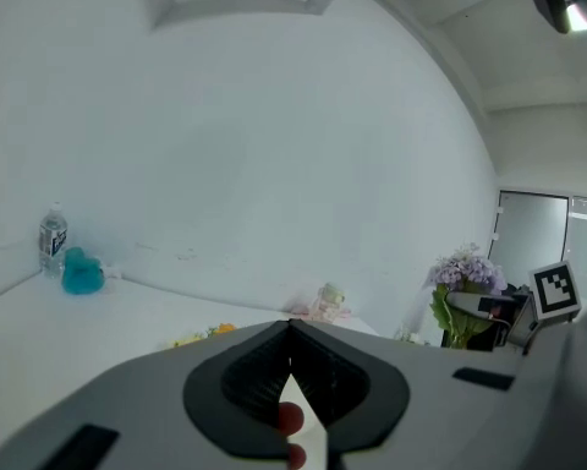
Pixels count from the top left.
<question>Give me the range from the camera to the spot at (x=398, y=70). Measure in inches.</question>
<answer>Approximately 27.3 inches</answer>
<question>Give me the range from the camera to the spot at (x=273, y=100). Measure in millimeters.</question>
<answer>Approximately 522 millimeters</answer>
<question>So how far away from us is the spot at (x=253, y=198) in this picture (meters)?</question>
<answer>Approximately 0.568 meters</answer>
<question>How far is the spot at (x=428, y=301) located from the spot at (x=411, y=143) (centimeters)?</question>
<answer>Approximately 110.6 centimeters</answer>
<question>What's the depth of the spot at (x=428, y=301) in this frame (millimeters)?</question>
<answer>Approximately 1178 millimeters</answer>
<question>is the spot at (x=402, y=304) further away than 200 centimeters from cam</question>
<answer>Nope</answer>
